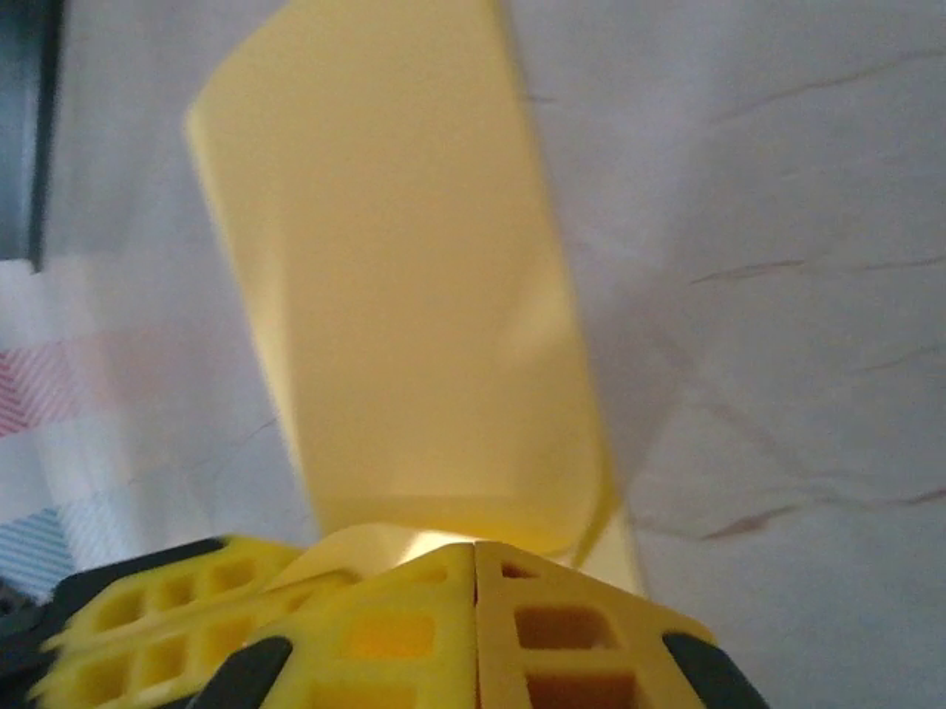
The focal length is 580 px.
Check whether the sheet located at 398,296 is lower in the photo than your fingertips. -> nope
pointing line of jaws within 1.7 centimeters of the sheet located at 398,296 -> nope
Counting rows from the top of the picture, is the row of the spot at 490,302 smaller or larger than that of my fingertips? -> smaller
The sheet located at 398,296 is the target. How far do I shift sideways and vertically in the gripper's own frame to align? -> 1.4 centimeters left / 3.5 centimeters up
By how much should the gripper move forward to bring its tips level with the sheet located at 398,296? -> 3.5 centimeters
